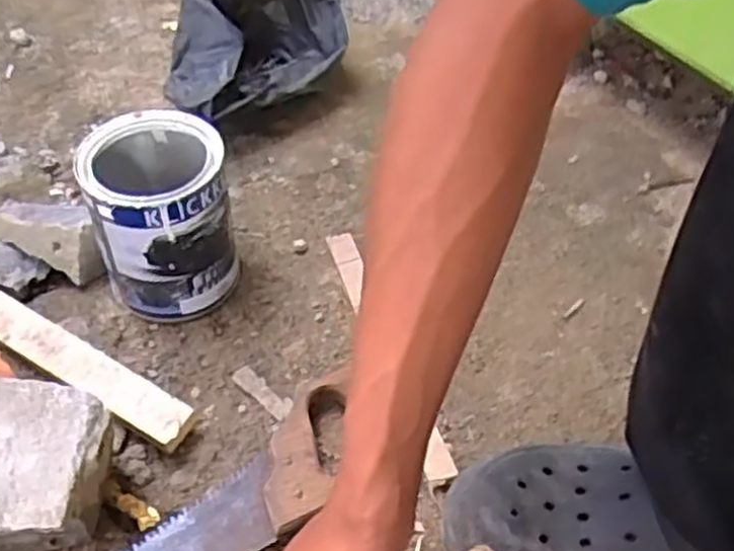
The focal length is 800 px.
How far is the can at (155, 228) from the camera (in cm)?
64.9
